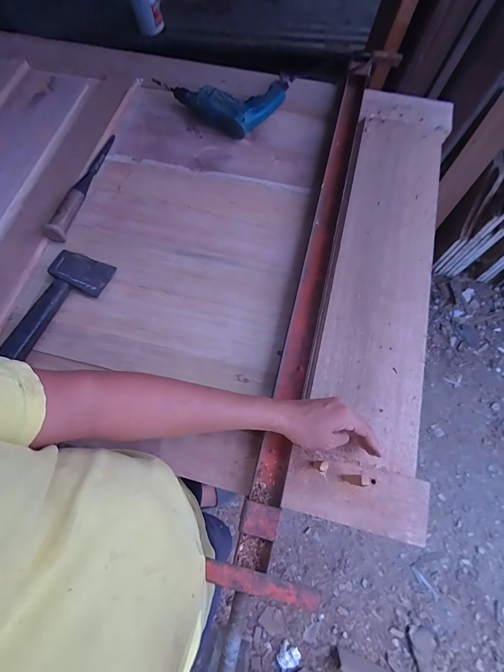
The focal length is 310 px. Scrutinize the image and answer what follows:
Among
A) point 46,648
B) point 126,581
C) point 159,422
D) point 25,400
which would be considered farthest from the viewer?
point 159,422

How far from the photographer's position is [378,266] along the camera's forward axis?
2.023 feet

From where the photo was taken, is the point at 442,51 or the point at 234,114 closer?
the point at 234,114

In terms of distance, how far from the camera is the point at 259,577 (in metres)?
0.42

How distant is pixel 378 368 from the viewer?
55.2 centimetres

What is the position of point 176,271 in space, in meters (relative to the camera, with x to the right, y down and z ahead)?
(-0.158, -0.134, 0.636)

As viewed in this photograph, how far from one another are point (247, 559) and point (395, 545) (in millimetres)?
1049

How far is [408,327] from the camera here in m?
0.57

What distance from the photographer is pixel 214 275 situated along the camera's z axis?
0.63 m

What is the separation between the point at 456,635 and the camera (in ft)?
3.64

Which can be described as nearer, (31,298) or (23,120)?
(31,298)

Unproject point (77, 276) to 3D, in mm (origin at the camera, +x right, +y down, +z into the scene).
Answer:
(-347, -119, 608)

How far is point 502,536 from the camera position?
121.1 centimetres

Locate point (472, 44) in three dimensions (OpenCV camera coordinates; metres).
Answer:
(0.605, -0.801, 0.840)

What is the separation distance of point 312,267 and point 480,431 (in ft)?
4.17

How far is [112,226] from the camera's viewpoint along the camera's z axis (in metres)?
0.68

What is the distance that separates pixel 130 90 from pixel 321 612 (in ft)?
5.88

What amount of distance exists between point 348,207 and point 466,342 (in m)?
1.20

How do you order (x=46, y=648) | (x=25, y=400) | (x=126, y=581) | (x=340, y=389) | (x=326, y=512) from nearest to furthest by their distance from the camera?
(x=46, y=648)
(x=126, y=581)
(x=25, y=400)
(x=326, y=512)
(x=340, y=389)

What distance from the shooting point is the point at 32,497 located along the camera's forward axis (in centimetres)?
21.6

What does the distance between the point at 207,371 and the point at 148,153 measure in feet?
1.88

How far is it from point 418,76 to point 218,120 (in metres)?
0.66

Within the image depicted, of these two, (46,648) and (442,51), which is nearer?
(46,648)
